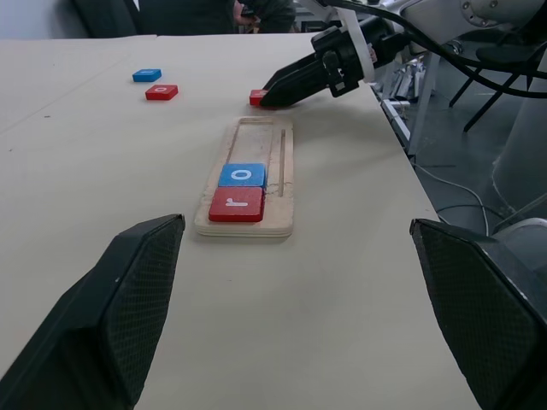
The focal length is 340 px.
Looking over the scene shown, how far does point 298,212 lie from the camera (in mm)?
221

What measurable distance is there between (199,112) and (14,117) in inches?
8.16

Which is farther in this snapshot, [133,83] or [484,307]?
[133,83]

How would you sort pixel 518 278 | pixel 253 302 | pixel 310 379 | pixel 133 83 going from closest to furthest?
pixel 518 278 → pixel 310 379 → pixel 253 302 → pixel 133 83

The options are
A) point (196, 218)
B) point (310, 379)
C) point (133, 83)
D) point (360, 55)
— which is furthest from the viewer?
point (133, 83)

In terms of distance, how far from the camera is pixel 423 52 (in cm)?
31.0

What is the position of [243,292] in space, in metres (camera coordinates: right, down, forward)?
(-0.015, 0.043, 0.170)

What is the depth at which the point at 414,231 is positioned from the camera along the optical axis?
0.339 ft

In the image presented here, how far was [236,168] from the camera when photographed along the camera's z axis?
9.61 inches

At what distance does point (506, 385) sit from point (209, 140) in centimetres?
28.0

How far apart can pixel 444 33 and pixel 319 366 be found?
0.947ft

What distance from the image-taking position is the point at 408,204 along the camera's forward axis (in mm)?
223

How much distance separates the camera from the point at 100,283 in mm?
63

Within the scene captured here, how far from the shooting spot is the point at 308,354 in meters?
0.140

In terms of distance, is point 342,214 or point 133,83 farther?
point 133,83

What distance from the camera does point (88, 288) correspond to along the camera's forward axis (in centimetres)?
6.3

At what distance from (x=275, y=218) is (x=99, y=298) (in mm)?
149

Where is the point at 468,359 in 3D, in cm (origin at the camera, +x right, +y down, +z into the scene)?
(4.4, 3.4, 7.4)

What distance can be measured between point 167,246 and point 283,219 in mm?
119

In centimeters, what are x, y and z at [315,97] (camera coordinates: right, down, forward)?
(4.8, -12.4, 37.9)

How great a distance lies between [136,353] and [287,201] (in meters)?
0.158

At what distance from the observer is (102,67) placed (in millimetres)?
515

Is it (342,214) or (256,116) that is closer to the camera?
(342,214)
